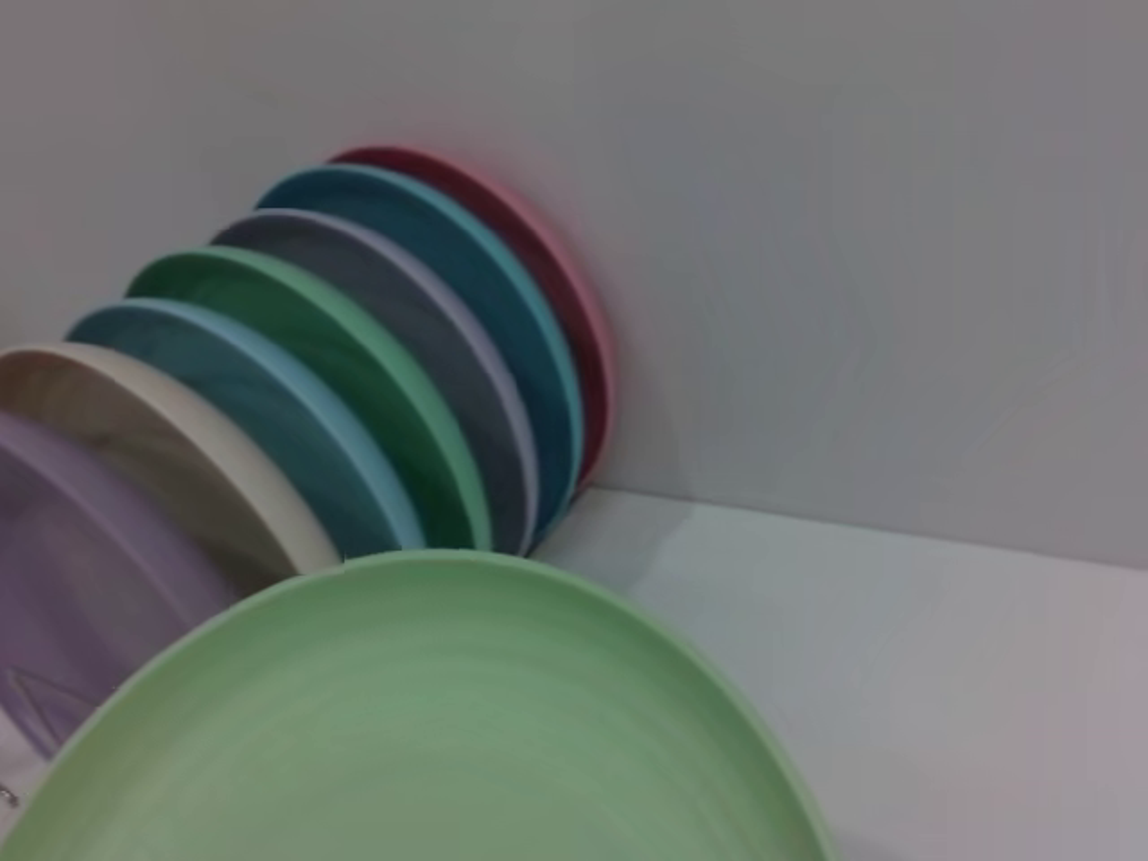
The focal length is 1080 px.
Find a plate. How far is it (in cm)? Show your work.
Location: (280, 404)
Edge pixels: (122, 301), (422, 538)
Size in pixels = sqrt((422 - 122)^2 + (538 - 301)^2) = 382 px
Physical size: about 13.7 cm
Distance from the camera = focal length * physical size / size in pixels = 1080 * 13.7 / 382 = 38.7 cm
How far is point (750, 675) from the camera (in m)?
0.451
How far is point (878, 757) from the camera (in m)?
0.415
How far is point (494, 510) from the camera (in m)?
0.437
